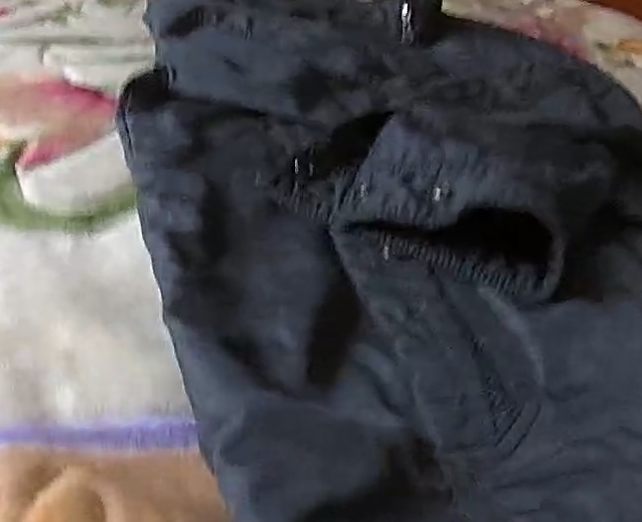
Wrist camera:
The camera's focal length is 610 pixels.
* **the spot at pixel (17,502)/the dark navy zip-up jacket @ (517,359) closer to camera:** the spot at pixel (17,502)
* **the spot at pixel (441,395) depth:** 0.19 metres
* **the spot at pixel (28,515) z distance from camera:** 0.13 metres
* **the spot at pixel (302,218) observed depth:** 0.27 metres
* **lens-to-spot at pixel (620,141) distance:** 0.40 metres
